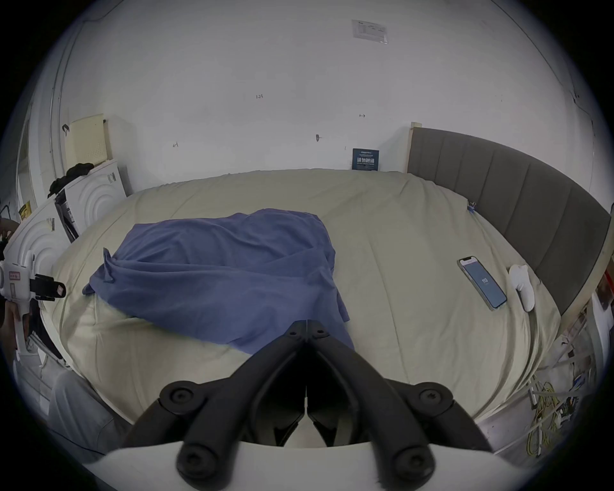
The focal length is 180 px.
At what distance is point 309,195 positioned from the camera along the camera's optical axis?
601mm

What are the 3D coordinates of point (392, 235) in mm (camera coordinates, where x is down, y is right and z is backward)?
(-25, 203, -401)

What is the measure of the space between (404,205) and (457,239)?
0.668 feet

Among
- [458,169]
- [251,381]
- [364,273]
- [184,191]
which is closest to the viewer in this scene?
[251,381]

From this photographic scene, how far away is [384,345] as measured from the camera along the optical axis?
20.4cm

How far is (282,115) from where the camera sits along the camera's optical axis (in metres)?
0.891

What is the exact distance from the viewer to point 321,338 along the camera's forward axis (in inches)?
3.39

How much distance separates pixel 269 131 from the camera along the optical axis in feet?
3.105

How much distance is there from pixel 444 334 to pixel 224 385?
296mm

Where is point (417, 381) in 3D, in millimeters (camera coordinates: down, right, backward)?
(170, 137, -156)

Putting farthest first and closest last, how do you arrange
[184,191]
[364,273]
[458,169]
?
[184,191] → [458,169] → [364,273]

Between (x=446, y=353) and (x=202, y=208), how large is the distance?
28.77 inches

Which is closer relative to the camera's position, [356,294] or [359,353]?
[359,353]

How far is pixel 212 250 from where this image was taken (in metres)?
0.353

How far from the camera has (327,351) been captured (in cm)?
7.5

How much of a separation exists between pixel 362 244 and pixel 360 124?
0.939 m

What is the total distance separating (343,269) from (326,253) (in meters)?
0.043

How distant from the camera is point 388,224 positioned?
435 millimetres

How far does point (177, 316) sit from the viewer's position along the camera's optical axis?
0.656 ft

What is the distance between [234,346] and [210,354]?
3.9 cm

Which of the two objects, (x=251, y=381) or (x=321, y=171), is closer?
(x=251, y=381)

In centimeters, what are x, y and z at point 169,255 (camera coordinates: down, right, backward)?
(2.2, -32.3, -34.5)

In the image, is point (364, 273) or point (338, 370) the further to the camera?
point (364, 273)
